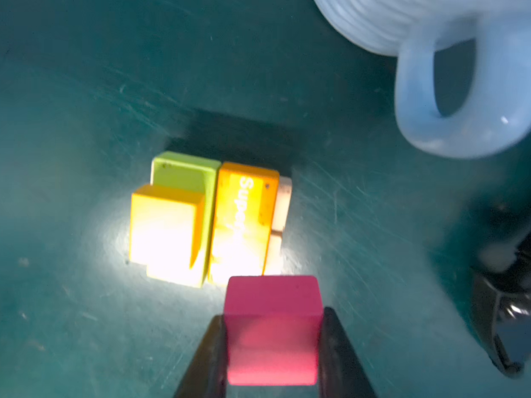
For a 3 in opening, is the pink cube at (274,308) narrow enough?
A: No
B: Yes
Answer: B
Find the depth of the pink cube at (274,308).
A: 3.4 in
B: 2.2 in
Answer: A
